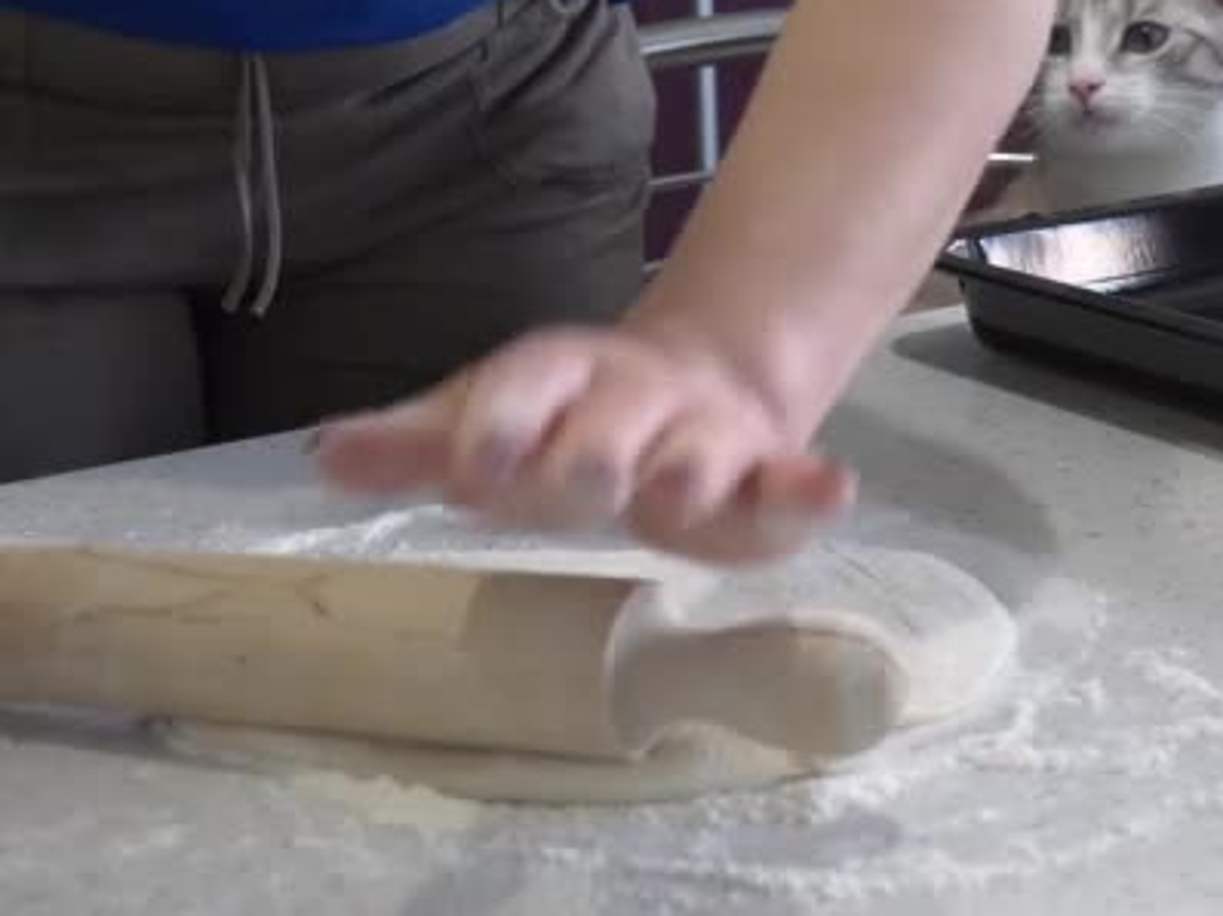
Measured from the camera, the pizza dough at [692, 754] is 906 mm away.
